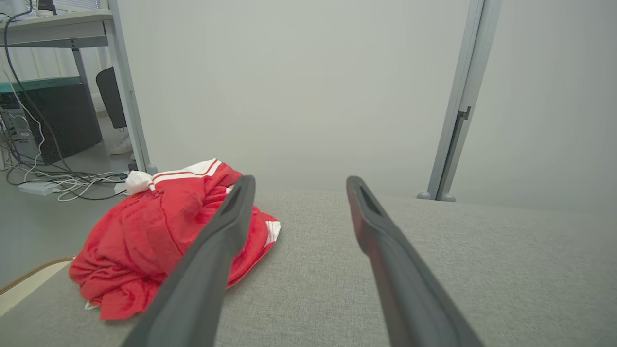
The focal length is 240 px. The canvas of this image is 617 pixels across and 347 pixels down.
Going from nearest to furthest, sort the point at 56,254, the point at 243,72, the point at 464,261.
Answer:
the point at 464,261
the point at 243,72
the point at 56,254

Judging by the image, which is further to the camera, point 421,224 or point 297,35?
point 297,35

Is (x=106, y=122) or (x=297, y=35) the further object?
(x=106, y=122)

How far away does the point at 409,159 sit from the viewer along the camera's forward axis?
0.699 m

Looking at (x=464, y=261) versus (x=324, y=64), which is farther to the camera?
(x=324, y=64)

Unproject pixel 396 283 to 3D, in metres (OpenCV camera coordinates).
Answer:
(0.024, 0.029, 0.063)

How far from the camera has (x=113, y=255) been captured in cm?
23.1

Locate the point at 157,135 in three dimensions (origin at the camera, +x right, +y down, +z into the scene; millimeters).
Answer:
(-546, -138, 837)

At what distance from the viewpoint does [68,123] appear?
1397 millimetres

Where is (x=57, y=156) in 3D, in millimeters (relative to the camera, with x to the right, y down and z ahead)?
(-1575, -104, 1401)

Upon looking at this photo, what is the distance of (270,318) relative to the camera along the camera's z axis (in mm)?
228

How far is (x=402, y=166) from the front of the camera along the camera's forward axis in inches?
28.00

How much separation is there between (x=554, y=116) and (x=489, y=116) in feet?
0.526

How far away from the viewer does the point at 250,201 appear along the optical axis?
90mm

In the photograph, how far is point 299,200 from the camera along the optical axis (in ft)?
1.435

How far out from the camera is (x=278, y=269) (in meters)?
0.280

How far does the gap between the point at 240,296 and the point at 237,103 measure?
611 millimetres

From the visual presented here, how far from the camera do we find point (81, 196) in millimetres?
1196

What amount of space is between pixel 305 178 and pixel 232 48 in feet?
1.470

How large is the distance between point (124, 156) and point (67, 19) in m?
1.030

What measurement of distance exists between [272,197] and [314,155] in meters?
0.333

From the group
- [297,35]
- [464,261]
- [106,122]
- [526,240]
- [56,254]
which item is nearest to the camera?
[464,261]

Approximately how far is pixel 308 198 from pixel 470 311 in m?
0.282
